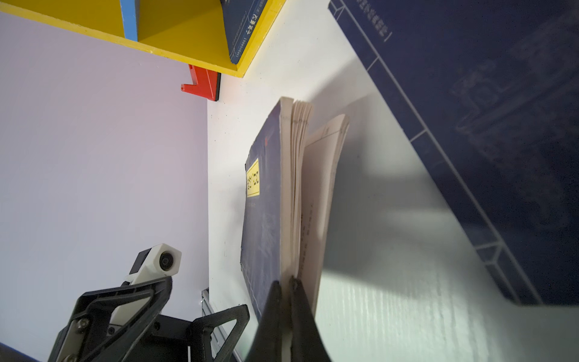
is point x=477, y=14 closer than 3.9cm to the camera no
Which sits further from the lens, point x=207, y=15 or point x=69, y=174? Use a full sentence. Between point x=69, y=174 and point x=207, y=15, the object deeper in the scene is point x=69, y=174.
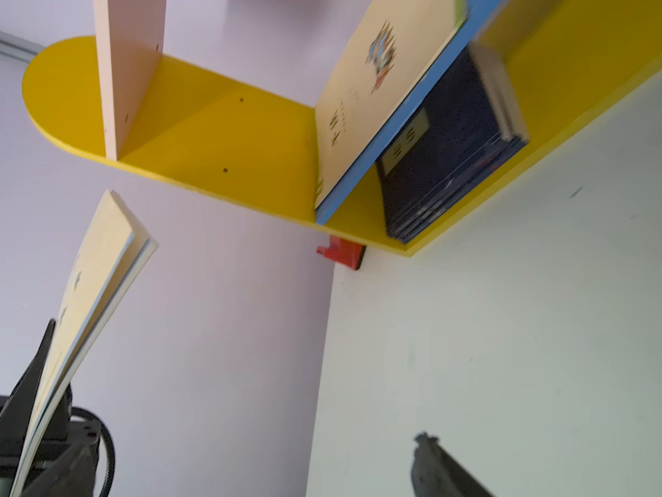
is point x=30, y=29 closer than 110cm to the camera yes
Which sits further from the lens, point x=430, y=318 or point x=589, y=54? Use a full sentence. Between point x=589, y=54 and point x=430, y=318, the object deeper in the scene is point x=430, y=318.
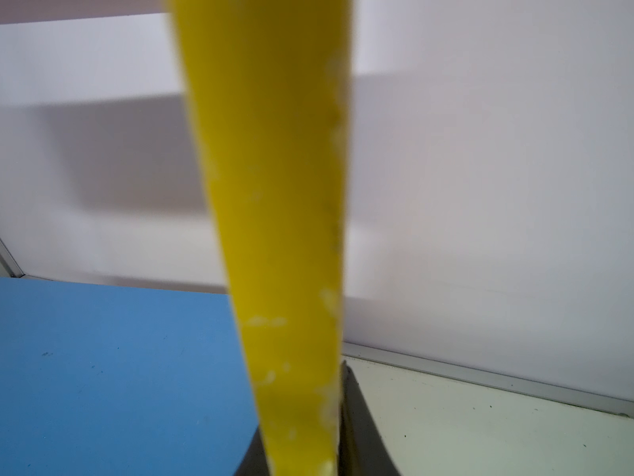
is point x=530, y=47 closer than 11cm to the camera no
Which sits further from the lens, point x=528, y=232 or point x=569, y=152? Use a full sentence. Between point x=569, y=152 and point x=528, y=232, the object deeper in the scene is point x=528, y=232.
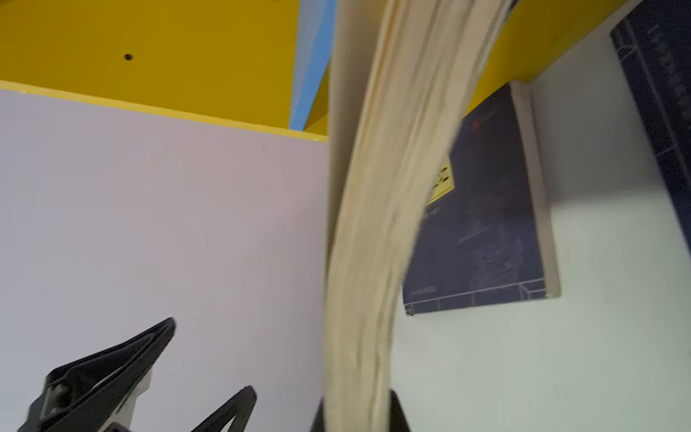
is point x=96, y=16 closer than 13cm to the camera no
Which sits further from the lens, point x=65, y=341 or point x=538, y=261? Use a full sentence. Between point x=538, y=261 and point x=65, y=341, the object deeper in the scene is point x=65, y=341.
